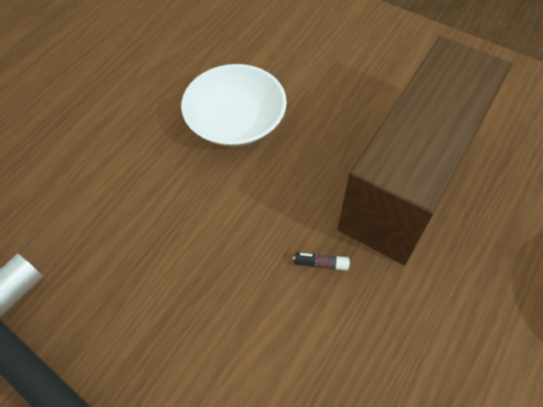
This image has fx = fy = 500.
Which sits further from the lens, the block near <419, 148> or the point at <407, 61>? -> point at <407, 61>
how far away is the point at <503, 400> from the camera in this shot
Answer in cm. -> 35.3
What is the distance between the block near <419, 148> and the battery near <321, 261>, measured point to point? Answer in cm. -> 11.6
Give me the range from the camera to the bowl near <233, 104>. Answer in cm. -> 49.1
